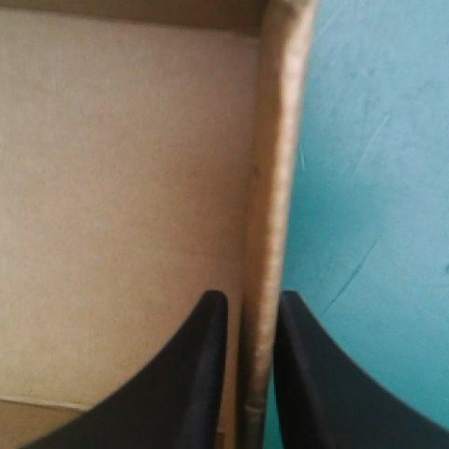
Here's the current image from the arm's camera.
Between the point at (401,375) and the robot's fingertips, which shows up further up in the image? the robot's fingertips
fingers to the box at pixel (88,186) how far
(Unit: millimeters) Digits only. 94
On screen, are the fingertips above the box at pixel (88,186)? no
